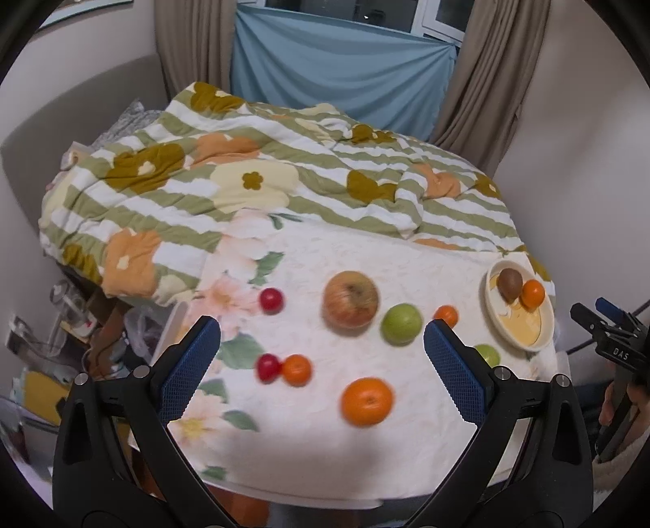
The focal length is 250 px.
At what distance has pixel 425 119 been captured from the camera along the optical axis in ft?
4.42

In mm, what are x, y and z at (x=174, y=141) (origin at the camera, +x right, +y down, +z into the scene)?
(-557, -400, 752)

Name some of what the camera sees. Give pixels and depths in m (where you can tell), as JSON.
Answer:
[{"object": "striped flowered duvet", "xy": [260, 179], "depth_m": 0.735}, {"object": "glass", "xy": [73, 308]}, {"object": "orange", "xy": [533, 293], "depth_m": 0.347}, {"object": "big apple", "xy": [351, 299], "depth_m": 0.279}, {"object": "cream plate", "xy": [544, 329]}, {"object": "brown kiwi", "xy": [510, 283], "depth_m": 0.360}]

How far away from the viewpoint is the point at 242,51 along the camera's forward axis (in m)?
1.10

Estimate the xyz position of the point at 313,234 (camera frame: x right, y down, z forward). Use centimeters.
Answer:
(-1.7, -2.5, 41.6)

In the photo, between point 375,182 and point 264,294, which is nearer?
point 264,294

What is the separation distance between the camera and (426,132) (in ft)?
4.65

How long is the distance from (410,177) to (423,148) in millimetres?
457

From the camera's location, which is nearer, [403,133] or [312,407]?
[312,407]

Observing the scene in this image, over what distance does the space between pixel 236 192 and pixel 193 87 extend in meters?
0.64

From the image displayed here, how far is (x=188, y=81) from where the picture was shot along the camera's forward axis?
1060 millimetres

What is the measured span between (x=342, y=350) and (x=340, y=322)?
0.04 metres

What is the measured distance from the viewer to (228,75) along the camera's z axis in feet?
3.69

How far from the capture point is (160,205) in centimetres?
65.6

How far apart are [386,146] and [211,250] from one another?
0.87 metres

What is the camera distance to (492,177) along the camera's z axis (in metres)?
1.25

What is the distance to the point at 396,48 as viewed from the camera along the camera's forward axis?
1.03 meters

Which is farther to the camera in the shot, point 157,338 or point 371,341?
point 157,338
